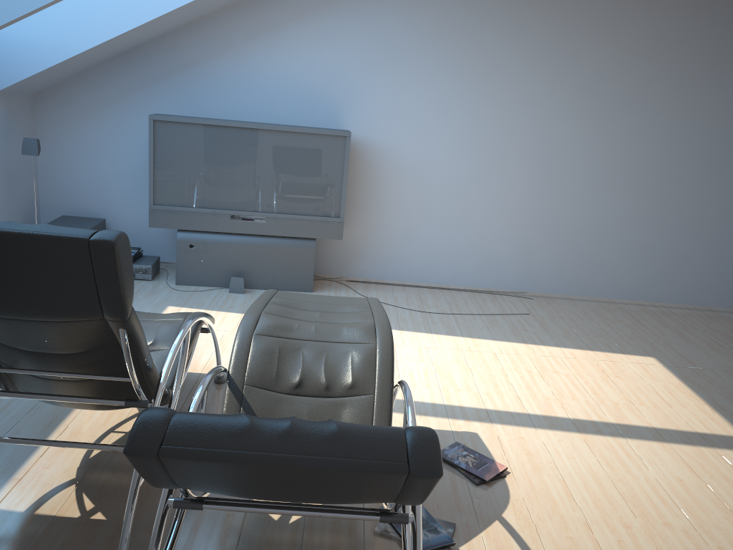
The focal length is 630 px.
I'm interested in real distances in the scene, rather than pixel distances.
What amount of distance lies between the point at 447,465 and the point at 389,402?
725 millimetres

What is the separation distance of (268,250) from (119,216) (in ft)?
5.12

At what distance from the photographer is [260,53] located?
18.6 feet

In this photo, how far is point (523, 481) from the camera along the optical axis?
10.2ft

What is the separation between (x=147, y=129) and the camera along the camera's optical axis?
5815mm

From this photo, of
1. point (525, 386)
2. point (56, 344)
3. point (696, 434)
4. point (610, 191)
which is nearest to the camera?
point (56, 344)

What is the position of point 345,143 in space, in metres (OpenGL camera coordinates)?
(-0.18, 1.13, -5.48)

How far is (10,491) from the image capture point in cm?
268

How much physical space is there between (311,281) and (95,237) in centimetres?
380

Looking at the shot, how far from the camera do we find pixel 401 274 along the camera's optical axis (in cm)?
622

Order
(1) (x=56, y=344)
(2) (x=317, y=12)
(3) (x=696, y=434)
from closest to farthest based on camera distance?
(1) (x=56, y=344), (3) (x=696, y=434), (2) (x=317, y=12)

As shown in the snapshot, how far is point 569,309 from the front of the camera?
5.96 meters

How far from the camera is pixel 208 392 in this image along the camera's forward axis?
3701mm

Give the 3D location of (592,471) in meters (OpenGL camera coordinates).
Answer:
(1.15, -1.00, -3.25)

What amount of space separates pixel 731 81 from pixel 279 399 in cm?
533

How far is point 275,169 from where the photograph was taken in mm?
5482

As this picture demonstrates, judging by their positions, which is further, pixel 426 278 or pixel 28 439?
pixel 426 278

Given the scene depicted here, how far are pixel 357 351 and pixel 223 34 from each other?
391 centimetres

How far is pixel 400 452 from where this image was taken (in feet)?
4.92

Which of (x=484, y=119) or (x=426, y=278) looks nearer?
(x=484, y=119)

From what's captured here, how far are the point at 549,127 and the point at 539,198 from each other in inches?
25.9

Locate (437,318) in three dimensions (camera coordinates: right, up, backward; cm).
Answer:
(60, -37, -538)

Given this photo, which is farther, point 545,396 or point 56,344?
point 545,396
